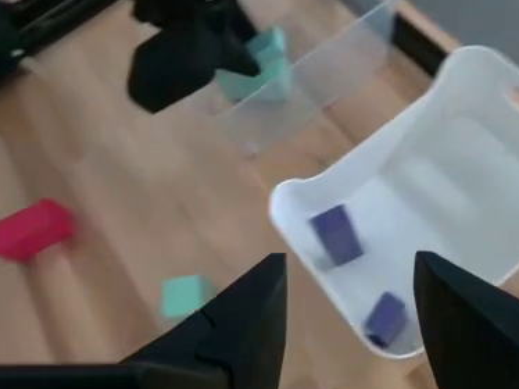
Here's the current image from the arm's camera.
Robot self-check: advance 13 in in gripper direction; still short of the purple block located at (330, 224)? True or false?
false
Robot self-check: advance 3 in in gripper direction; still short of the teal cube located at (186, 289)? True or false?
true
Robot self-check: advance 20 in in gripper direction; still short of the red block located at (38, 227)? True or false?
false
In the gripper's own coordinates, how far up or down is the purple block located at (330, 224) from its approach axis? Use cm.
down 6.4
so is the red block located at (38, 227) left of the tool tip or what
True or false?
true
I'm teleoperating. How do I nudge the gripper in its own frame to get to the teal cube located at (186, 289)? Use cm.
left 10.8, down 13.3, forward 19.9
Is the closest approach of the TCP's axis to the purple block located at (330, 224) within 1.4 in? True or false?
false
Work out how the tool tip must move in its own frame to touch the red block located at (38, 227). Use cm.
left 25.4, down 11.0, forward 26.1
